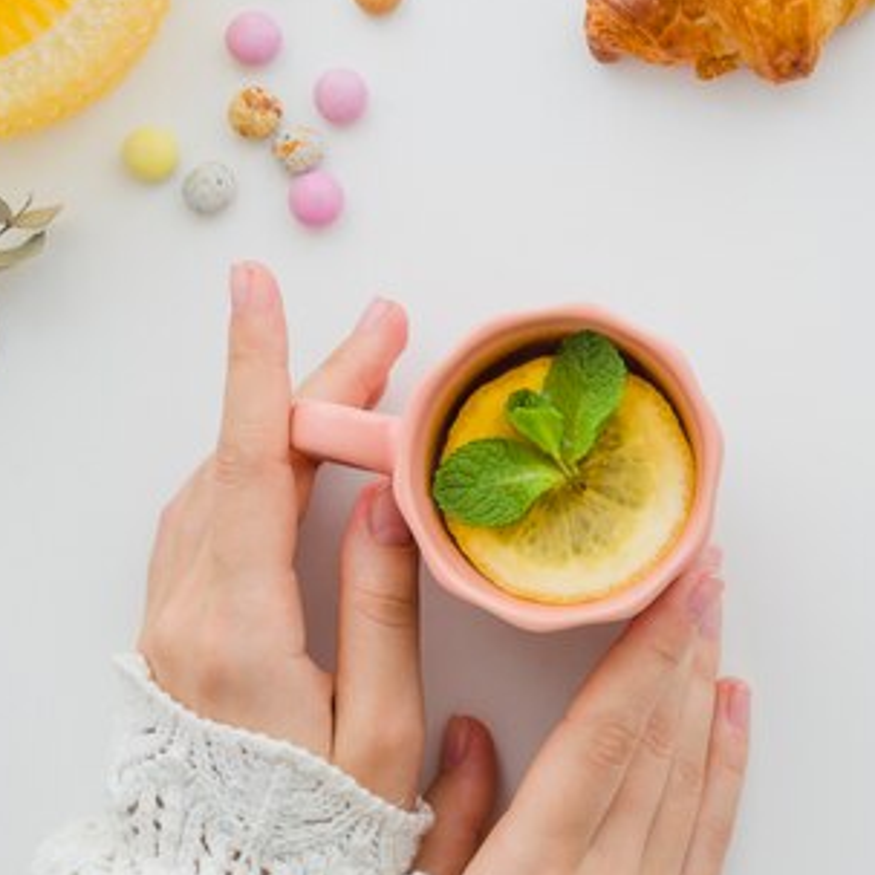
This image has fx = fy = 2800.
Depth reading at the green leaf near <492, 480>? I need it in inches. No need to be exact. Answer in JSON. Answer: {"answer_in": 28}
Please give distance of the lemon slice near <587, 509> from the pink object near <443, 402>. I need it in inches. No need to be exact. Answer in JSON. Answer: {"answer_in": 2}
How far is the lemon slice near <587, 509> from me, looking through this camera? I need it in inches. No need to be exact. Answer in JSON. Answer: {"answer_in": 29}
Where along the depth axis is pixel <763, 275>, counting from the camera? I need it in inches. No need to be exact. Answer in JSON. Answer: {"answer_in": 32}
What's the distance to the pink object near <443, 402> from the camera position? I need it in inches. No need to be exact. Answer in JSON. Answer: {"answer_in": 29}
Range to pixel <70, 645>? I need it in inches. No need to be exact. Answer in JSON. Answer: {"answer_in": 32}
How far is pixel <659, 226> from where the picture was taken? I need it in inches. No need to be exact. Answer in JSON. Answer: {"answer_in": 32}
